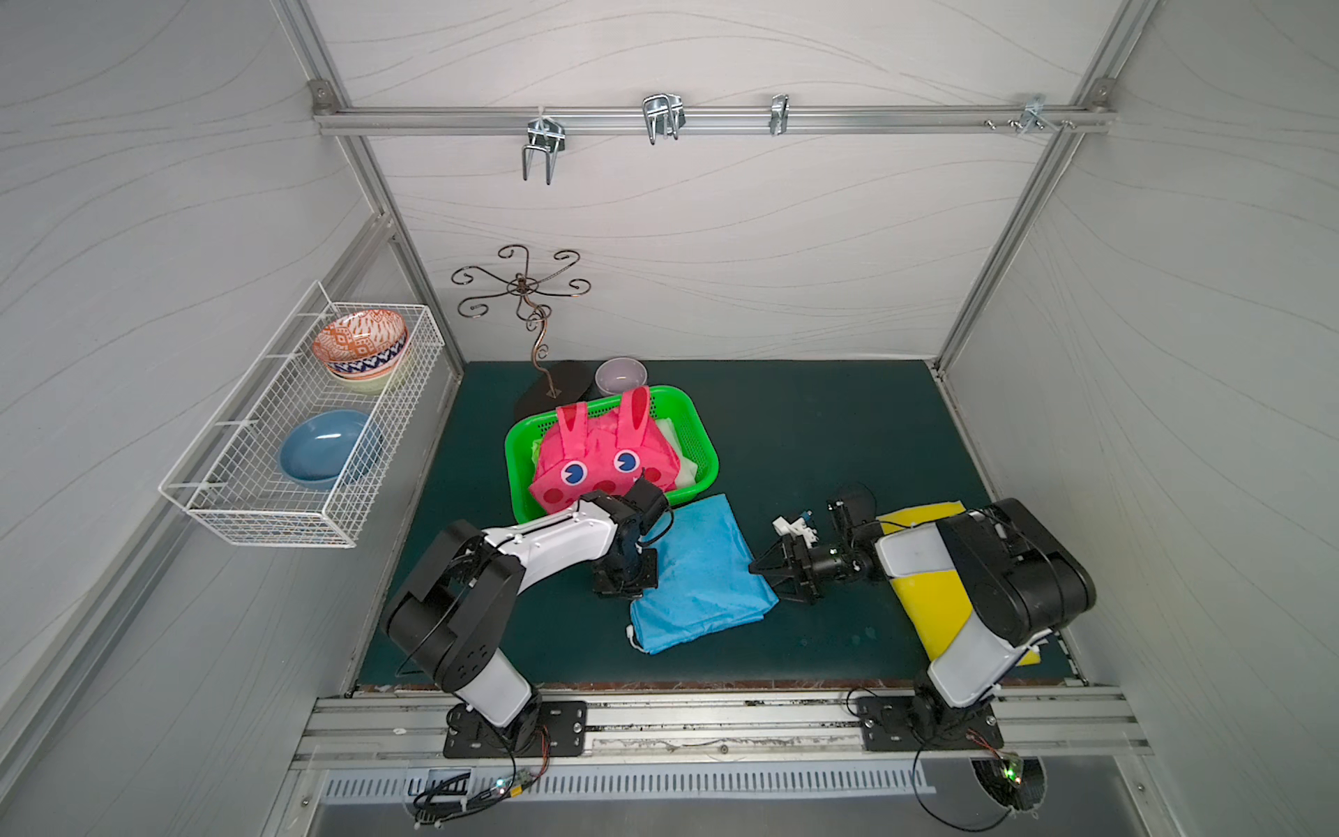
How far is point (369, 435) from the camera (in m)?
0.635
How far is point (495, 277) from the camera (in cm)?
93.9
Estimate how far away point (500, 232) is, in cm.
100.0
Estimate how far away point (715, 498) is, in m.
0.964
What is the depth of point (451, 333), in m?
1.174
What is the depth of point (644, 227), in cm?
98.5
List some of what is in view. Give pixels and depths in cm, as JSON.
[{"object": "orange patterned bowl", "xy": [358, 344], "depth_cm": 74.7}, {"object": "brown metal jewelry stand", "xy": [526, 289], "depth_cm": 92.3}, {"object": "blue bowl", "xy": [315, 448], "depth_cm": 67.3}, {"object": "aluminium base rail", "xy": [345, 731], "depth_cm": 76.4}]
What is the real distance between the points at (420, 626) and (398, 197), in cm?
80.6
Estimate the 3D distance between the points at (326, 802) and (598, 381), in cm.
79.6
